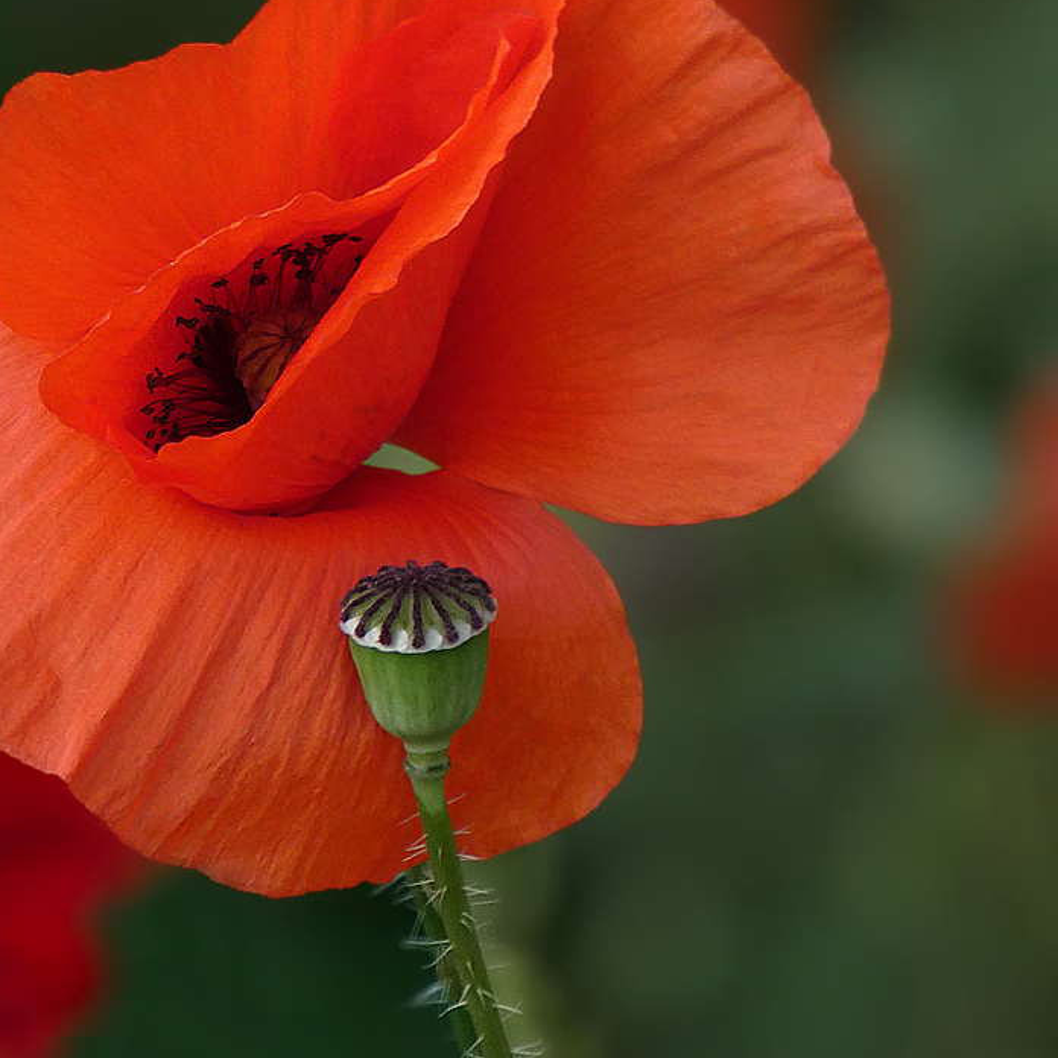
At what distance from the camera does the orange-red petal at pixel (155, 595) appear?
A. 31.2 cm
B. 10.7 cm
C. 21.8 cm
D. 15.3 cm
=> C. 21.8 cm
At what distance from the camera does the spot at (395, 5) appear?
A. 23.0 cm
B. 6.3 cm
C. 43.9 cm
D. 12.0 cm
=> A. 23.0 cm
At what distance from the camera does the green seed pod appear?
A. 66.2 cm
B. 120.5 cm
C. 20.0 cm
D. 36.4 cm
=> C. 20.0 cm
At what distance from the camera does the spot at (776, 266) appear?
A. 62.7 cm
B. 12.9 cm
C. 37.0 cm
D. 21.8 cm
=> D. 21.8 cm
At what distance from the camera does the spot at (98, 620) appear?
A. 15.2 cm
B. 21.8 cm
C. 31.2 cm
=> B. 21.8 cm
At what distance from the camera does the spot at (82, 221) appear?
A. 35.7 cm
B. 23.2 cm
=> B. 23.2 cm
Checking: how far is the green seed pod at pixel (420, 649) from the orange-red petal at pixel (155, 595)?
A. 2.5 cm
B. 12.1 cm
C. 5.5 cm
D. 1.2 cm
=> A. 2.5 cm
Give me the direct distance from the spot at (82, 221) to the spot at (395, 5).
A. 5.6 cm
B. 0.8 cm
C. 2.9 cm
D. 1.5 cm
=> C. 2.9 cm
